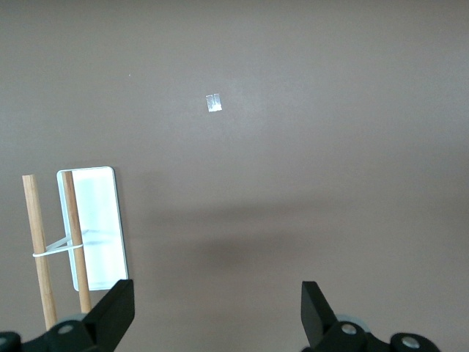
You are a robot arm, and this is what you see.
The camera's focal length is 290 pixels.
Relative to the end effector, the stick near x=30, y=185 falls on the left.
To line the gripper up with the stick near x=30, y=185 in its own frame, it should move 29 centimetres left and 3 centimetres up.
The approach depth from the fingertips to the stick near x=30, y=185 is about 25 centimetres.
